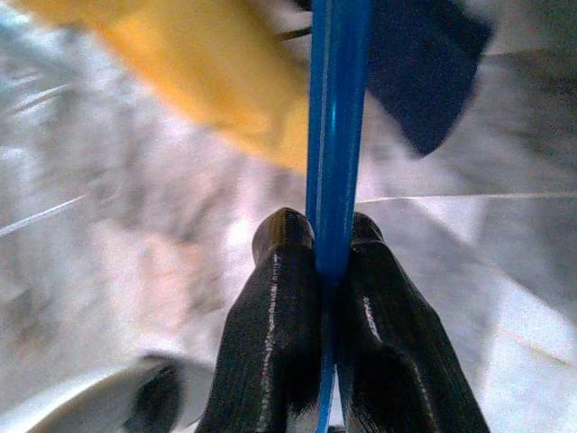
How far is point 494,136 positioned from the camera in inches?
31.10

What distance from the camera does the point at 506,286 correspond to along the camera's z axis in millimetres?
616

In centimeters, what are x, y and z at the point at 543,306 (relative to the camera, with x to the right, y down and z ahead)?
(41.6, 15.6, 59.2)

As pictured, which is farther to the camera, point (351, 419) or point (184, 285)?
point (184, 285)

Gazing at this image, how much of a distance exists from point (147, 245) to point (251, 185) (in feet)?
1.050

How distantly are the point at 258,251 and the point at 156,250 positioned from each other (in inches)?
35.19

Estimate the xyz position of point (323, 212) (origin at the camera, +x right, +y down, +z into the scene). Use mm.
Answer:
(6, 0, 67)

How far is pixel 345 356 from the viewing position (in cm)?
6.5

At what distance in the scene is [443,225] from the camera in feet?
2.230

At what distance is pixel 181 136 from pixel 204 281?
381mm

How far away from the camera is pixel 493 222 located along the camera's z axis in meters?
0.664

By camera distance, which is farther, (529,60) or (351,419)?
(529,60)

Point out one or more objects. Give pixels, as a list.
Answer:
- blue hanger (335,118)

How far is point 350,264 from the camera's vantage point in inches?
2.79

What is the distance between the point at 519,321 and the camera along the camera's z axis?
0.600 m

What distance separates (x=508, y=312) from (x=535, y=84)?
0.558 meters

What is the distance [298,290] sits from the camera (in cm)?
6.4

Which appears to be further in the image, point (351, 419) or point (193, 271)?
point (193, 271)
